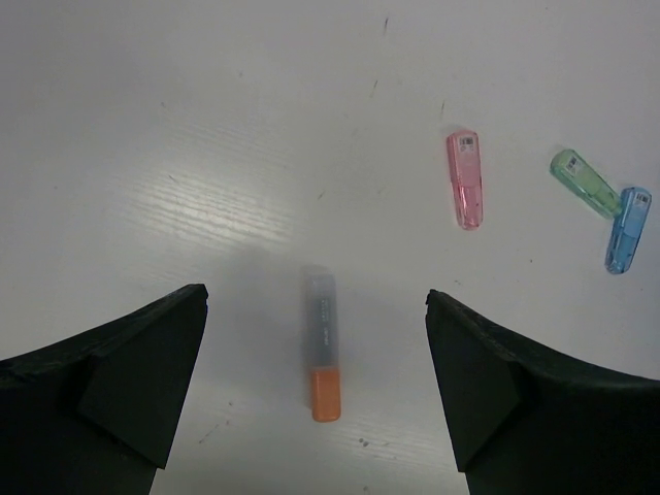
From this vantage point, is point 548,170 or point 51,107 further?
point 548,170

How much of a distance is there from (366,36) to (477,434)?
332 millimetres

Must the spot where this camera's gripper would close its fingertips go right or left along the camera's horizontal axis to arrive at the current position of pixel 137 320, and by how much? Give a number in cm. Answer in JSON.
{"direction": "left", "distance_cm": 4.4}

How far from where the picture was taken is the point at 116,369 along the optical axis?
3.50 inches

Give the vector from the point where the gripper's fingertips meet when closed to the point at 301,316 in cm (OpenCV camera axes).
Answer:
(-1.7, 3.6, 18.0)

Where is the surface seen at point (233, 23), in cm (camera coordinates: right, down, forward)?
(-7.6, -18.0, 31.7)

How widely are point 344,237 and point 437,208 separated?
8.7 centimetres

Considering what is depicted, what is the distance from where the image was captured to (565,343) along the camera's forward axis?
15.03 inches

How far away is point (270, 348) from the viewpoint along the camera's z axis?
1.068 feet

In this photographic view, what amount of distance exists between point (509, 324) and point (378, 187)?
6.90 inches

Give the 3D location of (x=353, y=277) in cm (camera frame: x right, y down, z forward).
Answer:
(1.9, 2.2, 33.9)

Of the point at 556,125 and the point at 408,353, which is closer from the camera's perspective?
the point at 408,353

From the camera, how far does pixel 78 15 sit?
0.294 meters

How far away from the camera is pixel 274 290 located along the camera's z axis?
32.6 centimetres

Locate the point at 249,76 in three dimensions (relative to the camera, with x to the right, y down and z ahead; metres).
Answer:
(-0.064, -0.139, 0.320)

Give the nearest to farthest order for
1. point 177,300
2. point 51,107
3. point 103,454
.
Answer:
point 103,454 < point 177,300 < point 51,107

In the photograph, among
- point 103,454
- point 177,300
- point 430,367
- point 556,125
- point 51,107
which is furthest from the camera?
point 556,125

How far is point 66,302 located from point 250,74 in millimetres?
222

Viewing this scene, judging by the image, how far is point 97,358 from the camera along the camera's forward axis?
0.269ft

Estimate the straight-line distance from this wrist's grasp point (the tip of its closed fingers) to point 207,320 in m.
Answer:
0.192

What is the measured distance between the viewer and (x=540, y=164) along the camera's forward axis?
0.375 meters

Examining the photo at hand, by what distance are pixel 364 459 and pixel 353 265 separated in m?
0.166

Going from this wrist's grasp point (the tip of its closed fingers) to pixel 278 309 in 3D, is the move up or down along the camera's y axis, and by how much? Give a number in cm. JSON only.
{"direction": "down", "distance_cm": 3.1}

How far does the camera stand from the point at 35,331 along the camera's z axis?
0.291 metres

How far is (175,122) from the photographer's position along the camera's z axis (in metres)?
0.309

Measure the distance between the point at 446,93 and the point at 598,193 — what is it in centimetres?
17.3

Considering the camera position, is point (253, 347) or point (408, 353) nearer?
point (253, 347)
